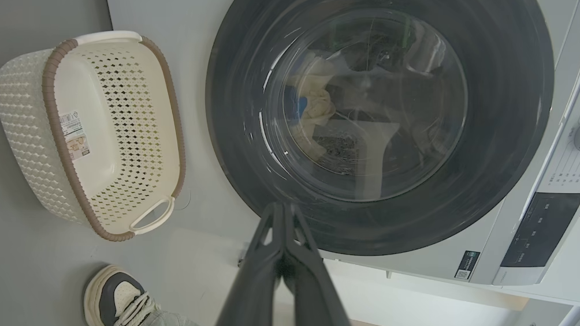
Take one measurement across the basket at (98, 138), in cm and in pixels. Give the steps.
Real size ≈ 24.6 cm
Edges: (20, 165), (178, 112)
Size in the image = √((178 − 20)² + (165 − 112)²) = 167 px
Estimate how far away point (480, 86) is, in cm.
36.9
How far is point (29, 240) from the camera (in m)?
0.447
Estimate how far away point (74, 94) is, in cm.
49.2
